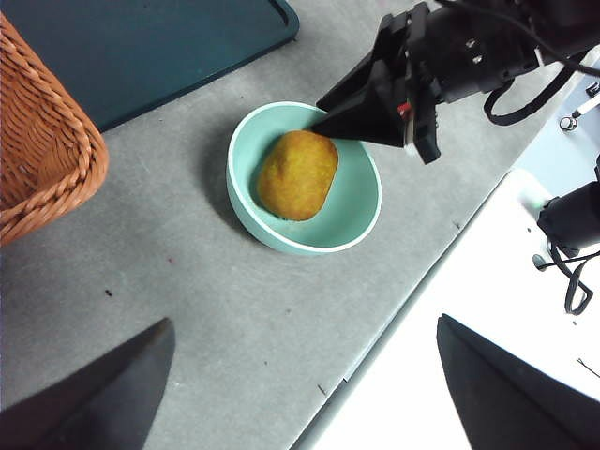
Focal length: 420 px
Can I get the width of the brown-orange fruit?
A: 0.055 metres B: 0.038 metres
A
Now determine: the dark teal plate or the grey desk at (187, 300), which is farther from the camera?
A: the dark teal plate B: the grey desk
A
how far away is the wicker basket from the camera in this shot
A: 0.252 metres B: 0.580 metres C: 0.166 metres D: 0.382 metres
A
